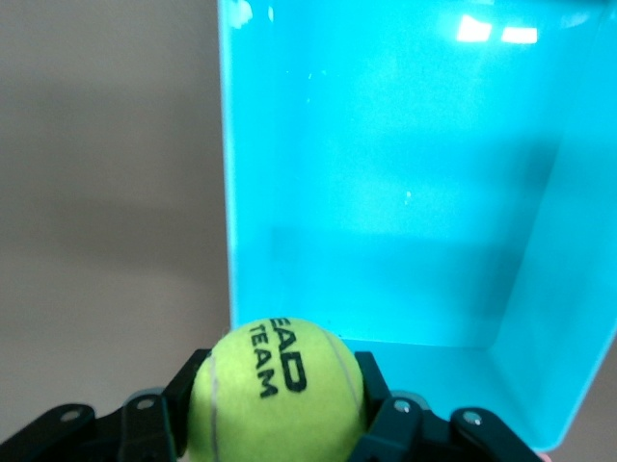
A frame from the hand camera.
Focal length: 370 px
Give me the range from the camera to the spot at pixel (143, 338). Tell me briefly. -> Around 35 cm.
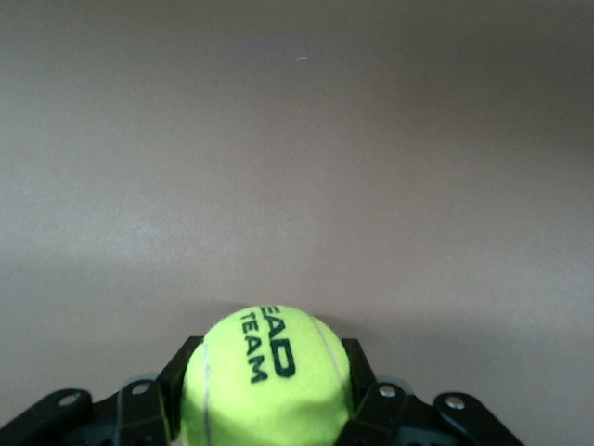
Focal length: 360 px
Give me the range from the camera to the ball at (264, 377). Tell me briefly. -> Around 11 cm.
